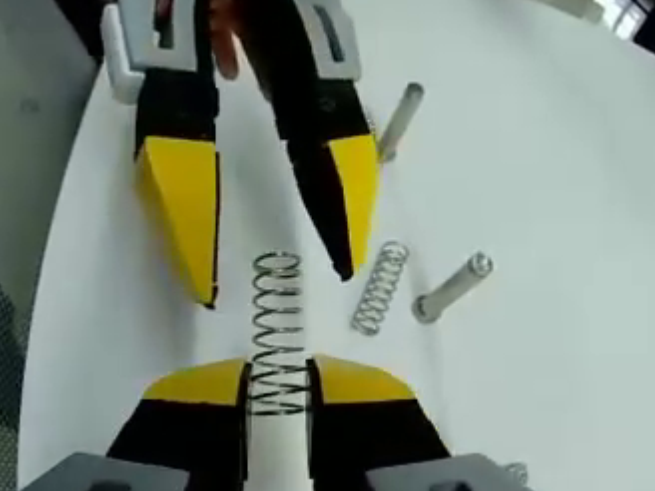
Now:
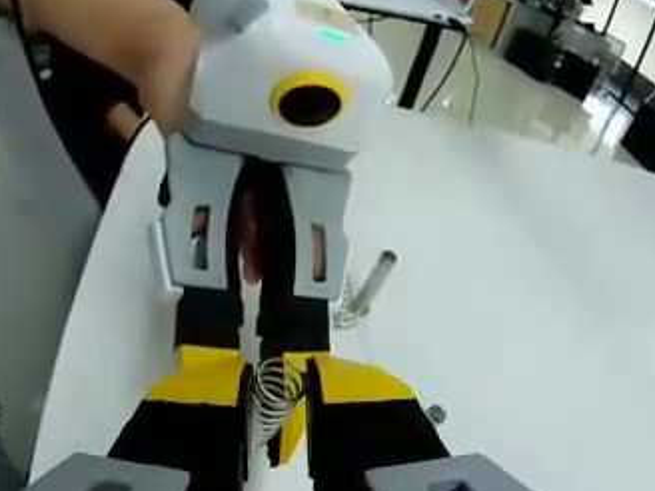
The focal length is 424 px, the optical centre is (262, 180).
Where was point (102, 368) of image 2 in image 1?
[101, 227]
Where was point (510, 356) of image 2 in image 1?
[543, 215]
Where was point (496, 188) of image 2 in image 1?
[517, 47]
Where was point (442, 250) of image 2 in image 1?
[466, 99]
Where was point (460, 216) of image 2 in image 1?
[482, 68]
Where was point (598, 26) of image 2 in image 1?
out of view
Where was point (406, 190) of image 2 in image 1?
[424, 39]
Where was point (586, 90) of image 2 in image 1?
out of view
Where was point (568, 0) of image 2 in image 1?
out of view
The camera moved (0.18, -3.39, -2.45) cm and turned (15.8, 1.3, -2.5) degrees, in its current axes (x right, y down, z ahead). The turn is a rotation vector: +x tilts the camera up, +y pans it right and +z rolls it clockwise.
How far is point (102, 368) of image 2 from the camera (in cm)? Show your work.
In image 1: (101, 227)
Lens distortion: too large to triangulate
Depth ≈ 22.4 cm
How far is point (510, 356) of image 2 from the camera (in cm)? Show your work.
In image 1: (543, 215)
Lens distortion: too large to triangulate
Depth ≈ 27.6 cm
